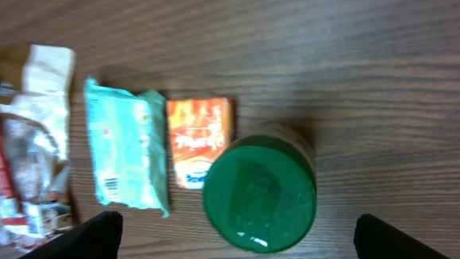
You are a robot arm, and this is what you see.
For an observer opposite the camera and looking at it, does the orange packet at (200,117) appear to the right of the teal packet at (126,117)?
no
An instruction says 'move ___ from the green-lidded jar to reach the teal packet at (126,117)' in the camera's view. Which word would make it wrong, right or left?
right
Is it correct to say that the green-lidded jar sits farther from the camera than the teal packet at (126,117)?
no
